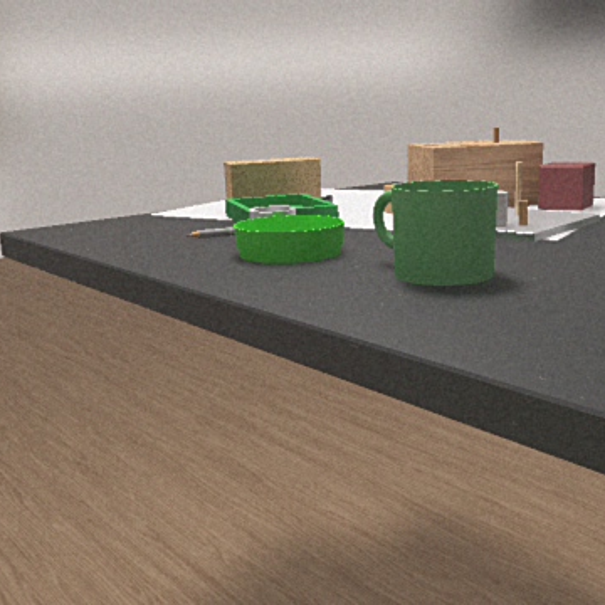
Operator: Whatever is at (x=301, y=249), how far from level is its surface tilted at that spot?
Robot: 81°
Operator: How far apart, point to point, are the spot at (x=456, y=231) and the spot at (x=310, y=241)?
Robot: 0.156 m
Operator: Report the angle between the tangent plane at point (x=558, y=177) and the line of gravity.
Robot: 0°
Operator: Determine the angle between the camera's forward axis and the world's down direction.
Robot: 76°
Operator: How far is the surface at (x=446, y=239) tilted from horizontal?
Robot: 88°
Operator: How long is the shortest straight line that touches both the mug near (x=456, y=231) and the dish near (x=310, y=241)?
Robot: 0.041 m
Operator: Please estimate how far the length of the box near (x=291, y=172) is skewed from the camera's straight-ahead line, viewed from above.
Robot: 73°
